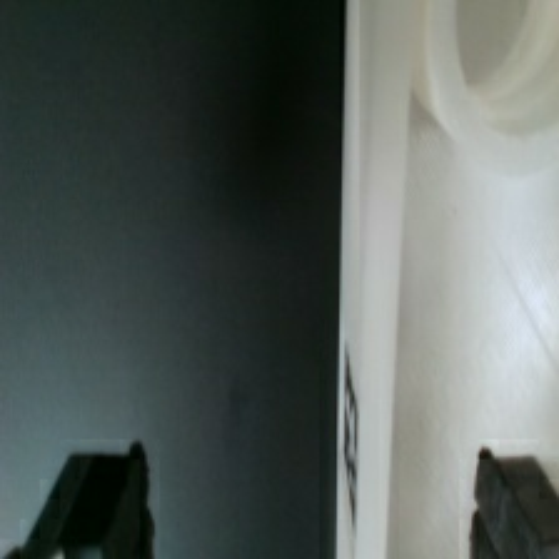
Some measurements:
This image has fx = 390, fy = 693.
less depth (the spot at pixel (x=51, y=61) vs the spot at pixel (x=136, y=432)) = the spot at pixel (x=51, y=61)
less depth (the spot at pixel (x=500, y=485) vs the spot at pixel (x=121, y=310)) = the spot at pixel (x=500, y=485)
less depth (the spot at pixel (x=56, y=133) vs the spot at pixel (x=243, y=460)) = the spot at pixel (x=56, y=133)
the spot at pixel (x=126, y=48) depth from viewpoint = 9.2 cm
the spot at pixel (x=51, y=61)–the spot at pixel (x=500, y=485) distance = 10.9 cm
